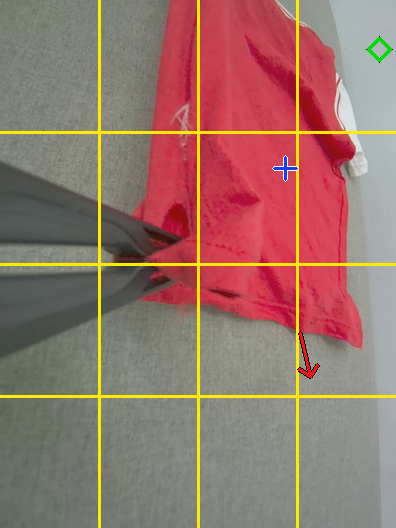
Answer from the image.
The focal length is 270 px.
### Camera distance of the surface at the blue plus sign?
26.4cm

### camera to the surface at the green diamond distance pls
59.3cm

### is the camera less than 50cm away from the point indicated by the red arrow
yep

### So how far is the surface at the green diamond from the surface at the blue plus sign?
63.5cm

